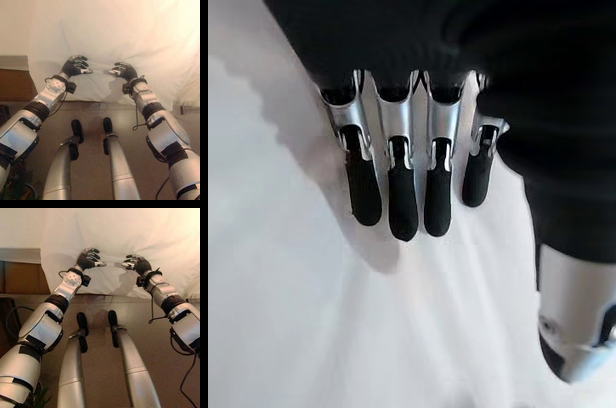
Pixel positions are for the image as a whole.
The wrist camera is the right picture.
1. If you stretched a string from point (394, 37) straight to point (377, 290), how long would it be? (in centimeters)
Estimated: 11.9 cm.
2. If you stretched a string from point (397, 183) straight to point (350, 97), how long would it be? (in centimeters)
Estimated: 4.7 cm.
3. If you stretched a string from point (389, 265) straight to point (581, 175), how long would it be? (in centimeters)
Estimated: 11.2 cm.
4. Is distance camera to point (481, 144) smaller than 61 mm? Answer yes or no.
no
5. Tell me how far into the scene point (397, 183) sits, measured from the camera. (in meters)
Somewhere near 0.142 m.
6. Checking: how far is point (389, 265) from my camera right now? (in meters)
About 0.147 m from the camera.
